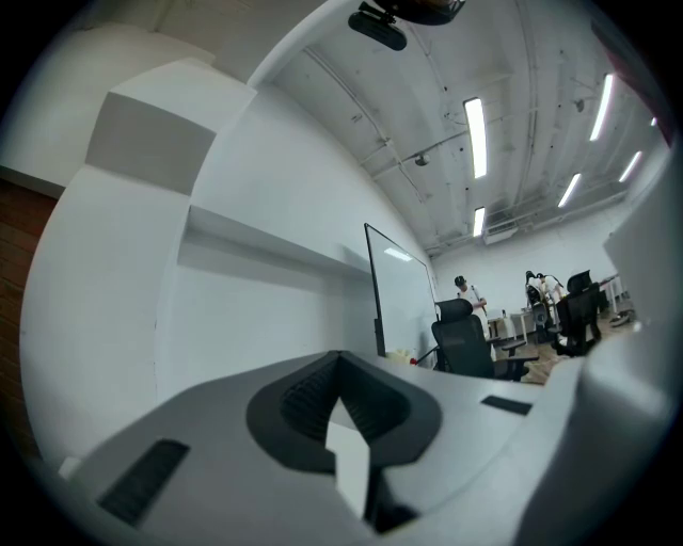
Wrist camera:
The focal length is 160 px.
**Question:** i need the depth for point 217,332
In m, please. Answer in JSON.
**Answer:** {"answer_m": 0.462}

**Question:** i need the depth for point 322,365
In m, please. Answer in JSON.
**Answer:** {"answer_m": 0.088}

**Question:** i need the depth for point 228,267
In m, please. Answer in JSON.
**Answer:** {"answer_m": 0.553}

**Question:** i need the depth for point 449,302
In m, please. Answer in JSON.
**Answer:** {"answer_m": 1.088}

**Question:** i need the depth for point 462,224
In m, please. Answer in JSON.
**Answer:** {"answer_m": 3.487}

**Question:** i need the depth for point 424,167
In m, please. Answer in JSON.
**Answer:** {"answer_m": 2.118}

